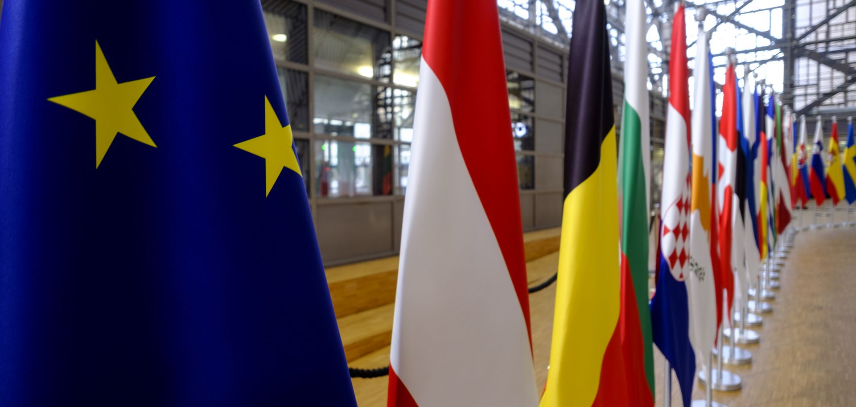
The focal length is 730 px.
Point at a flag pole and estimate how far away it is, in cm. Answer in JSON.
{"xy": [720, 373], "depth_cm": 477.7}
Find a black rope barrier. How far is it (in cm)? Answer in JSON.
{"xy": [387, 368], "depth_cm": 270.2}
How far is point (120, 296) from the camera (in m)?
1.789
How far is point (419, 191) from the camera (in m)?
2.328
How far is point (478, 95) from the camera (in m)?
2.375
